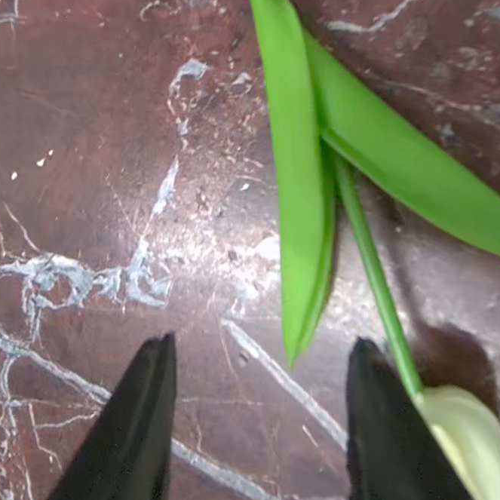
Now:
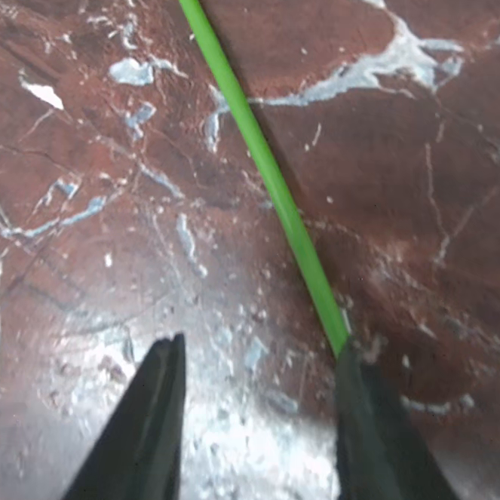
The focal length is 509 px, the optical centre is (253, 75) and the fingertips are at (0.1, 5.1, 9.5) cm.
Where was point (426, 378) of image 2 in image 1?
out of view
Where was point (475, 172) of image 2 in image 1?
out of view
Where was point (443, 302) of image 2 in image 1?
out of view
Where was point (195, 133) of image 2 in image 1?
out of view
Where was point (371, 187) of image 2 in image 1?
out of view
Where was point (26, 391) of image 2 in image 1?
[39, 14]
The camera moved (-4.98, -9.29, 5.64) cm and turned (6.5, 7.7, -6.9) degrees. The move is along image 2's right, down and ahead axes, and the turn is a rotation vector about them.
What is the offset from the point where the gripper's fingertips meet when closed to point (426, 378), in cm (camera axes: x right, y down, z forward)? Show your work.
In image 1: out of view, so can't triangulate
Depth by eye ~ 11.7 cm
Right of the camera ~ 4.0 cm
Down from the camera ~ 6.5 cm
From the fingertips = (right, down, depth) - fingertips = (4.0, 6.5, 11.7) - (0.1, 5.1, 9.5) = (3.9, 1.4, 2.2) cm
If I closed now, would that point be between the fingertips? no
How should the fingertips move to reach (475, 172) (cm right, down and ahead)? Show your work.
In image 1: out of view, so can't triangulate
Depth by eye ~ 12.0 cm
Right of the camera ~ 5.2 cm
Down from the camera ~ 2.1 cm
From the fingertips = (right, down, depth) - fingertips = (5.2, 2.1, 12.0) - (0.1, 5.1, 9.5) = (5.1, -3.0, 2.5) cm
If I closed now, would that point be between the fingertips? no
